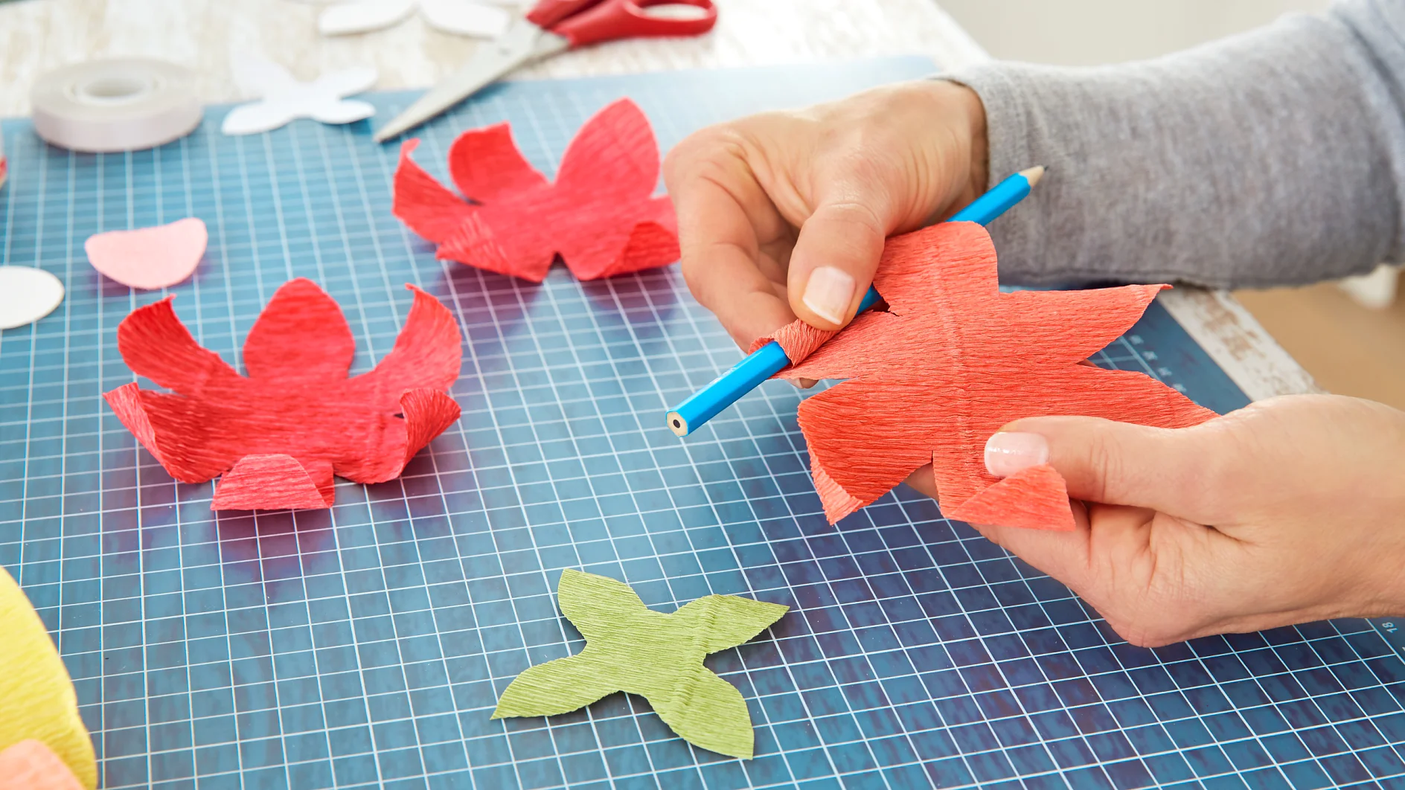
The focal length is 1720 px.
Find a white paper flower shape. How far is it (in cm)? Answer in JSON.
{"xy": [295, 97], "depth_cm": 80.7}
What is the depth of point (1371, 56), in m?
0.715
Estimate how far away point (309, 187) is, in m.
0.746
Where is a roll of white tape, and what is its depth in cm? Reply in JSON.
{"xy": [115, 104], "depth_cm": 76.1}
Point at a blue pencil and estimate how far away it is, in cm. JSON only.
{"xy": [775, 350], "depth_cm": 55.8}
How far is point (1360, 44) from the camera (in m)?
0.719
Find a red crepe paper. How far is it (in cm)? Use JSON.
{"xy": [964, 379], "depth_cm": 55.6}
